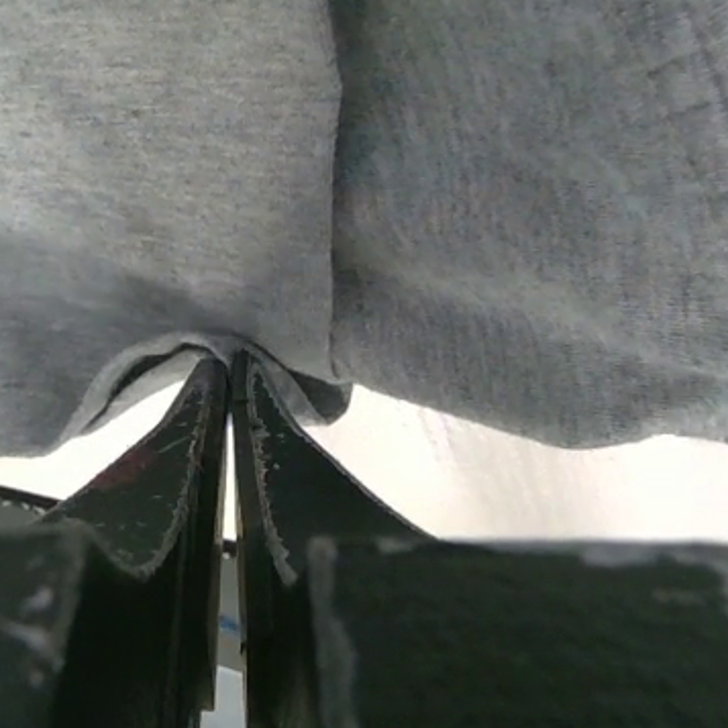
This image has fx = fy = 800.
| fingertip distance (the grey shirt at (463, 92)) (inches) | 3 |
